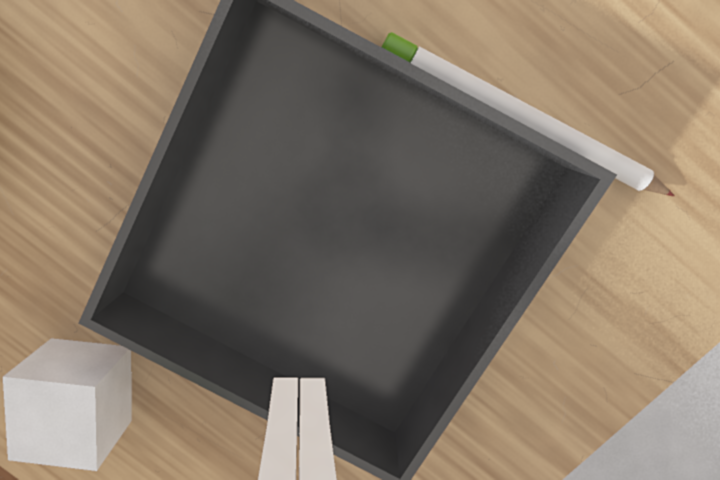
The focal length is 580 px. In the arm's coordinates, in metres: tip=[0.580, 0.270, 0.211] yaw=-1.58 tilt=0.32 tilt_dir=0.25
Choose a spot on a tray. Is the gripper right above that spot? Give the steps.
Tray: pixel (336, 232)
Spot straight below the gripper: (328, 242)
Offset right in the image: about 0.003 m
Offset up in the image: about 0.005 m
Image right, in the arm's axes = (cos(yaw), sin(yaw)) = (cos(-1.58), sin(-1.58)) = (-0.009, -1.000)
Image up, in the arm's axes = (-sin(yaw), cos(yaw)) = (1.000, -0.009)
Move = offset right * image right + offset up * image up = 0.003 * (-0.009, -1.000) + 0.005 * (1.000, -0.009) = (0.005, -0.003) m
Target = tip + move = (0.580, 0.270) + (0.005, -0.003) = (0.585, 0.267) m
Length of the move = sqrt(0.005^2 + (-0.003)^2) = 0.006 m
Lined up (within 0.02 m)? 0.006 < 0.02, so yes
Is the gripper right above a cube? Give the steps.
Cube: pixel (68, 403)
Spot straight below the gripper: (328, 242)
Offset right in the image: about -0.112 m
Offset up in the image: about -0.068 m
Image right, in the arm's axes = (cos(yaw), sin(yaw)) = (cos(-1.58), sin(-1.58)) = (-0.009, -1.000)
Image up, in the arm's axes = (-sin(yaw), cos(yaw)) = (1.000, -0.009)
Move = offset right * image right + offset up * image up = -0.112 * (-0.009, -1.000) + (-0.068) * (1.000, -0.009) = (-0.067, 0.113) m
Target = tip + move = (0.580, 0.270) + (-0.067, 0.113) = (0.513, 0.383) m
Length of the move = sqrt((-0.067)^2 + 0.113^2) = 0.131 m
Lined up (within 0.02 m)? 0.131 >= 0.02, so no
